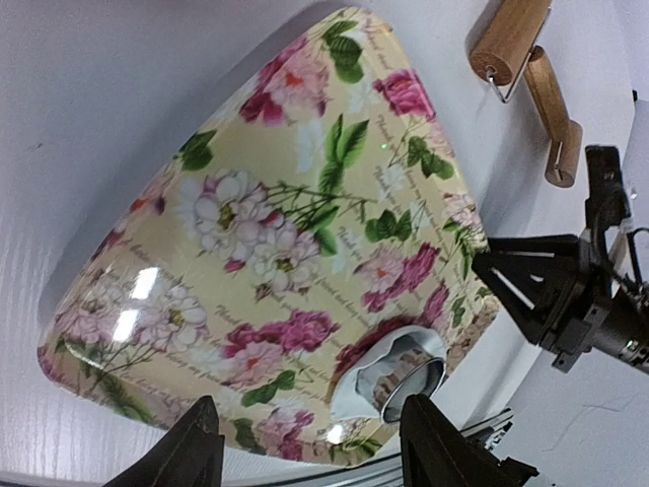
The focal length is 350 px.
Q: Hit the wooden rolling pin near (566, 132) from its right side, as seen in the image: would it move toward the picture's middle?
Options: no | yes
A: yes
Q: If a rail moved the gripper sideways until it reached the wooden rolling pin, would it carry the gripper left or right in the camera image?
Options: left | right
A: right
